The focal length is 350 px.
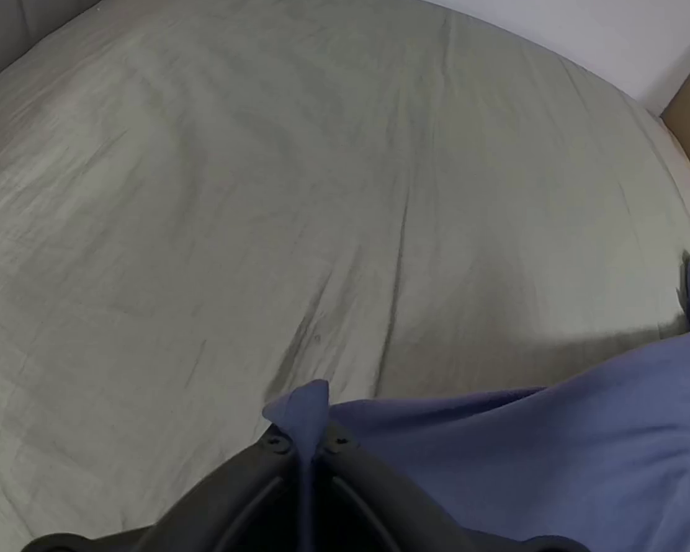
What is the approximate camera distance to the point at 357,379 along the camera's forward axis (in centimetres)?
18.2

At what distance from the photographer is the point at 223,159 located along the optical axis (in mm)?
240

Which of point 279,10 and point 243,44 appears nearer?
point 243,44

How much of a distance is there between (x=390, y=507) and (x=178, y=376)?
13.6 centimetres

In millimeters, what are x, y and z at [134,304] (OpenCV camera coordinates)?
(-117, 17, 173)

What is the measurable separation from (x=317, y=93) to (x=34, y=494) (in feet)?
1.226

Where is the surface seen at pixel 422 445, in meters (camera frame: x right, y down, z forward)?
(0.037, 0.078, 0.150)

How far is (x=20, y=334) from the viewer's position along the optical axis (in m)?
0.145

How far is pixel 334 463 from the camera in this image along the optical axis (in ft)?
0.262

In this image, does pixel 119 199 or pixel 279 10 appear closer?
pixel 119 199

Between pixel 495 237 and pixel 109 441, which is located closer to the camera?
pixel 109 441

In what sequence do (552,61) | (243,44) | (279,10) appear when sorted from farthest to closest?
(552,61) > (279,10) > (243,44)

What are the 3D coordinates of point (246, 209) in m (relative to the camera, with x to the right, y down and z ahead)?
(-0.064, -0.043, 0.221)

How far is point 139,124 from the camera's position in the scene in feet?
0.803

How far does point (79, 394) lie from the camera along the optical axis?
142 mm

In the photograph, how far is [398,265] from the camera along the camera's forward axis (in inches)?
8.80

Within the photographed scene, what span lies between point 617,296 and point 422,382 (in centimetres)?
21.9

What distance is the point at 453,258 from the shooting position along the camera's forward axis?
0.236 metres

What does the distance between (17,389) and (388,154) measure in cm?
30.8

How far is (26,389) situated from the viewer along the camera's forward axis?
132mm

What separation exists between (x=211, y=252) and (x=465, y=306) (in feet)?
0.530

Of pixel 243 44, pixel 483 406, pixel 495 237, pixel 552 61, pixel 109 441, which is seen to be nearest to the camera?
pixel 109 441

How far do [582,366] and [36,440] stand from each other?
345 mm
